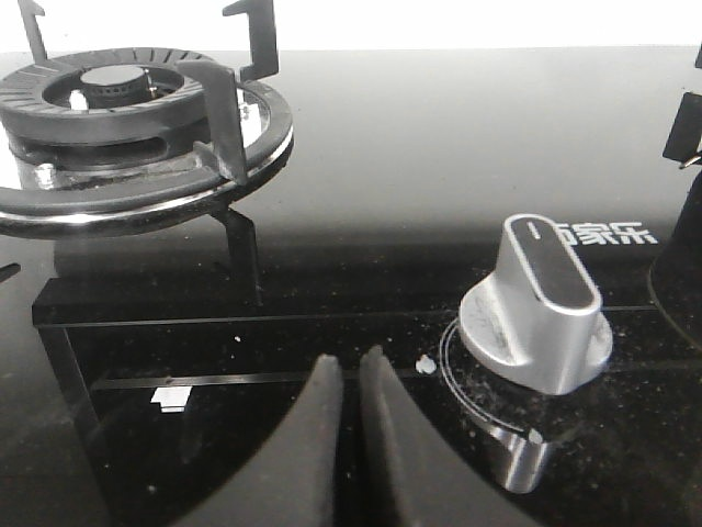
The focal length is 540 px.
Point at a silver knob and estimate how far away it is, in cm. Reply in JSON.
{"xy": [534, 326], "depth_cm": 13.5}
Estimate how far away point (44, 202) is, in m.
0.24
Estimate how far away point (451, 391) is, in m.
0.16
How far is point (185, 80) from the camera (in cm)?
31.5
